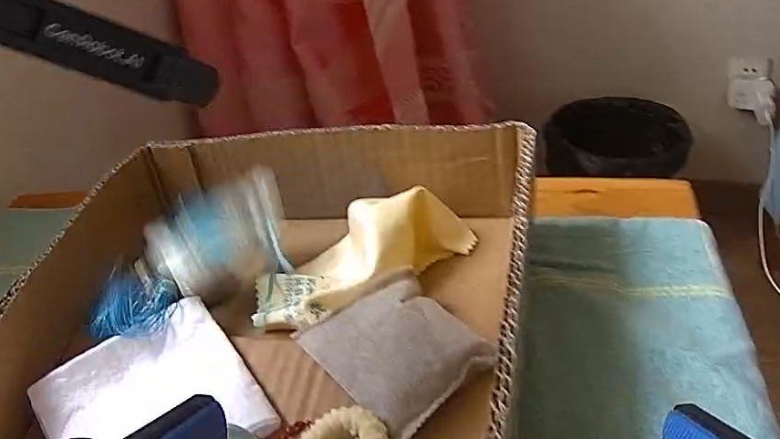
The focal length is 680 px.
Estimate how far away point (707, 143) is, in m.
1.280
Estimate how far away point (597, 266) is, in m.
0.387
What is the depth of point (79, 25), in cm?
19.1
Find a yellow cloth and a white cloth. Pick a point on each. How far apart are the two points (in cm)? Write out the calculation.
Yellow cloth: at (406, 229), depth: about 35.7 cm
White cloth: at (117, 386), depth: about 30.4 cm
Gap across the image: about 16.2 cm
Depth gap = 35.7 - 30.4 = 5.3 cm
Distance = sqrt(gap across the image^2 + depth gap^2) = sqrt(16.2^2 + 5.3^2) = 17.0 cm
